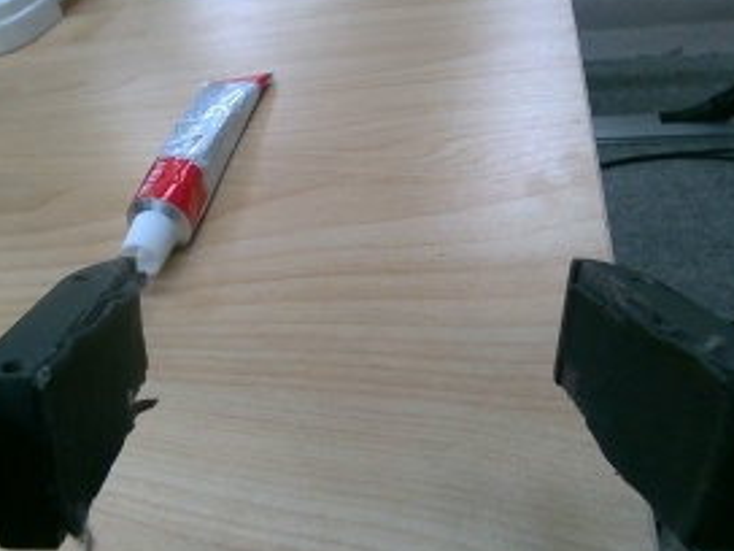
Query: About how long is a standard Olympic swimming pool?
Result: 50 metres
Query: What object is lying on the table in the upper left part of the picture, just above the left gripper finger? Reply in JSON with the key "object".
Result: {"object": "squeeze tube"}
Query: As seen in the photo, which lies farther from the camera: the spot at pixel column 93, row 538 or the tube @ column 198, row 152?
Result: the tube @ column 198, row 152
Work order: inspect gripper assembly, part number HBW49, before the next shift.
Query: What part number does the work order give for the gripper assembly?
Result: The part number given for the gripper assembly is HBW49.
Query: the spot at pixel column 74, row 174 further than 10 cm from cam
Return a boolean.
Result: true
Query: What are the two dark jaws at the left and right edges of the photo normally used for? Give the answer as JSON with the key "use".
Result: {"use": "gripping and holding objects"}
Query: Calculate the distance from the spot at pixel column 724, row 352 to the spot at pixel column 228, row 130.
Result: 18.8 cm
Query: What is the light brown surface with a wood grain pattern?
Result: A table or desk top
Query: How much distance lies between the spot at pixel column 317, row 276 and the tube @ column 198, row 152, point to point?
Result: 6.7 cm
